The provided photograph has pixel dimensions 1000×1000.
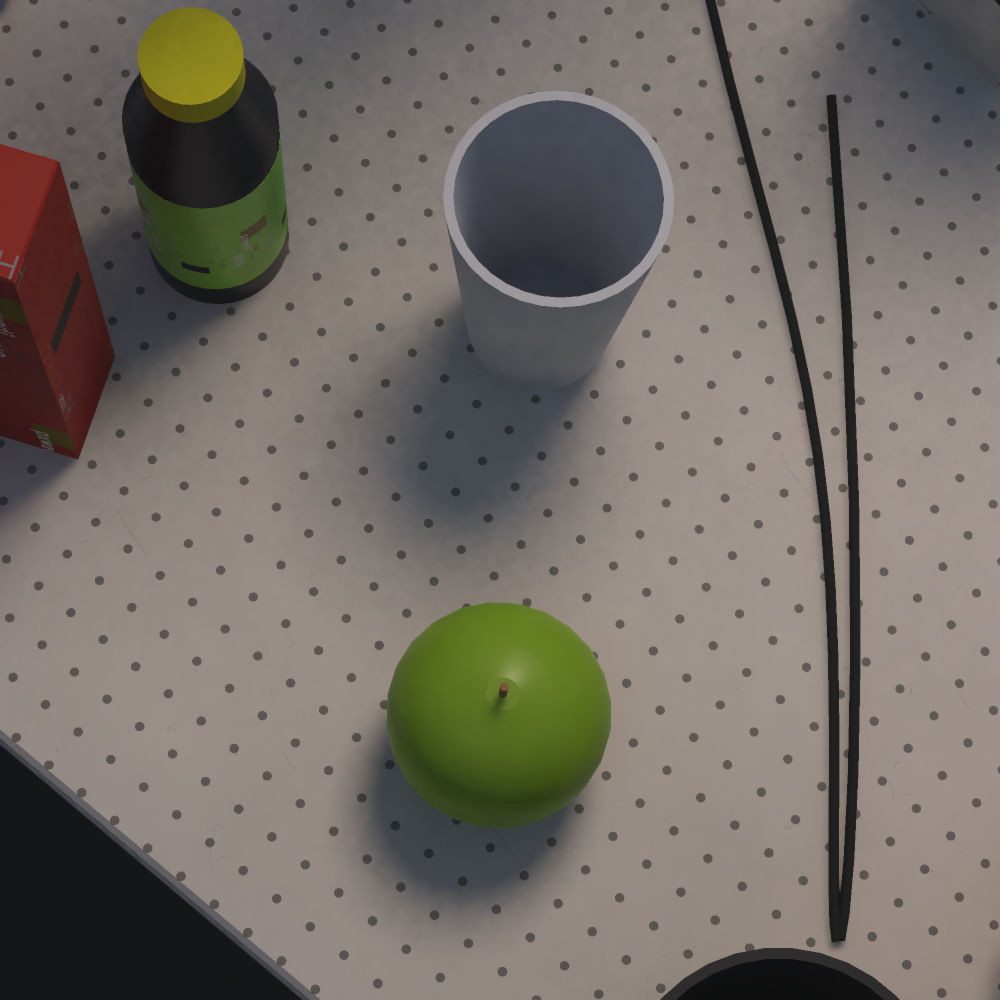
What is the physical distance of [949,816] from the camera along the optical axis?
91.6cm

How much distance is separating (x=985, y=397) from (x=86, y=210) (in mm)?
305

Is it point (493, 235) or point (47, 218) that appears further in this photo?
point (493, 235)

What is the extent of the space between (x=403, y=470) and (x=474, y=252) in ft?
0.25

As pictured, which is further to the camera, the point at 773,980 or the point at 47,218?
the point at 773,980

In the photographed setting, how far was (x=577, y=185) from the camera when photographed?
35.55 inches

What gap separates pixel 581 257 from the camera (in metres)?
0.94

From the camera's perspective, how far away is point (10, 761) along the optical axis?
1.79 metres

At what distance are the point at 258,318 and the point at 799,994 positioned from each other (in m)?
0.28

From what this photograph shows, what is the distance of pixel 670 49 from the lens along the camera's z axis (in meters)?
0.98

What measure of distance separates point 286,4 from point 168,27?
16.8 centimetres

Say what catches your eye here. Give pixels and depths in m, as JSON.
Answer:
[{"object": "cup", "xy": [553, 231], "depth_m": 0.937}]

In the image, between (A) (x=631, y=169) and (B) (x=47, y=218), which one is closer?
(B) (x=47, y=218)

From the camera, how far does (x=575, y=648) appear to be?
87.2 cm

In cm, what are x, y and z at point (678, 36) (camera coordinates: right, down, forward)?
(6.1, -15.9, 98.4)

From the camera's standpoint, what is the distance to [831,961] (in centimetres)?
79.1

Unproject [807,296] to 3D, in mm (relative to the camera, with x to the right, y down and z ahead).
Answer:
(103, -68, 961)

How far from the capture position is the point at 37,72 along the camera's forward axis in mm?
971
